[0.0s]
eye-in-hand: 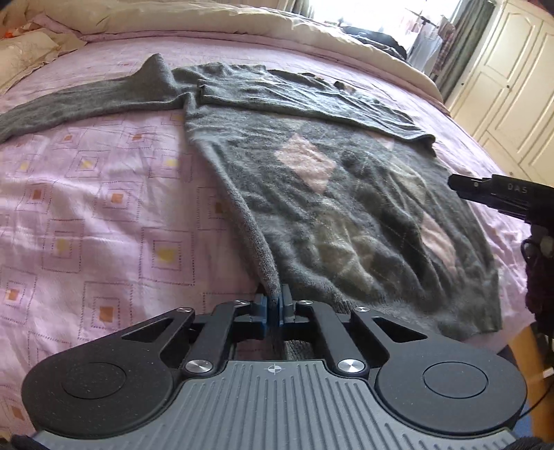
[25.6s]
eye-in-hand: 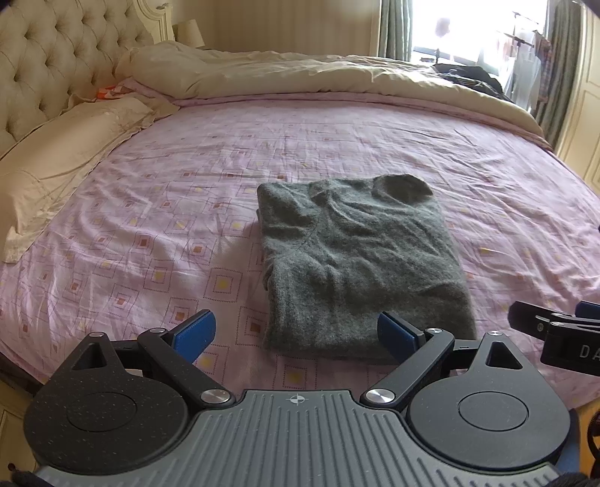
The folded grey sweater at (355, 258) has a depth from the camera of 0.263 meters.
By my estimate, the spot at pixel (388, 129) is 0.622 meters from the camera.
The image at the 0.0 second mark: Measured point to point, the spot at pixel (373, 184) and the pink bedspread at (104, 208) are 0.254 meters apart.
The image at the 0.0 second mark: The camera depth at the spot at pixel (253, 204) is 0.200 meters.
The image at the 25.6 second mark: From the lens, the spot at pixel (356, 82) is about 0.805 meters away.
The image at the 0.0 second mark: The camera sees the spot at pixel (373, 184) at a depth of 0.259 meters.
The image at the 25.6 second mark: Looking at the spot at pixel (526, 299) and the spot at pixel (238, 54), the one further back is the spot at pixel (238, 54).
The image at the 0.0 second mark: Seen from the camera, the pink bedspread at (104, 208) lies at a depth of 0.161 meters.
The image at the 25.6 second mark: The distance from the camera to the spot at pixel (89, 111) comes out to 0.617 meters.
